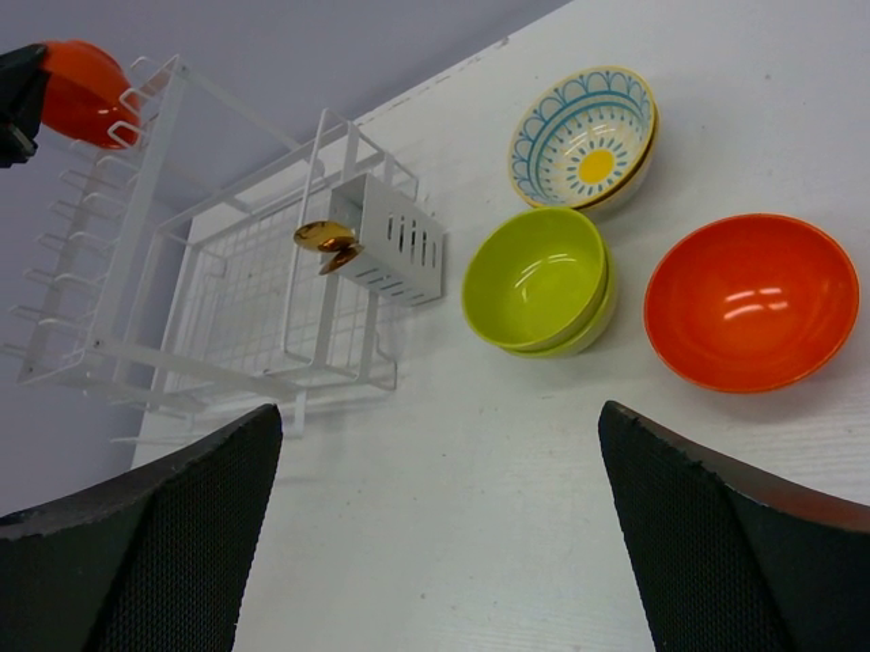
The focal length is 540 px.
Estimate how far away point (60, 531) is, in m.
0.062
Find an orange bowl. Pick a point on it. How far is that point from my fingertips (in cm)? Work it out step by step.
Where the fingertips would meet: pixel (440, 398), depth ≈ 14.9 cm
Orange bowl: pixel (89, 82), depth ≈ 45.5 cm
Forward = object depth - fingertip depth = 45.5 - 14.9 = 30.6 cm
Right of the fingertips ≈ -30.6 cm
Down from the fingertips ≈ -23.5 cm
Total distance = √(forward² + right² + down²) = √(30.6² + (-30.6)² + (-23.5)²) = 49.2 cm
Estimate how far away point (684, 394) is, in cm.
36.8
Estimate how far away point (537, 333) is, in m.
0.425
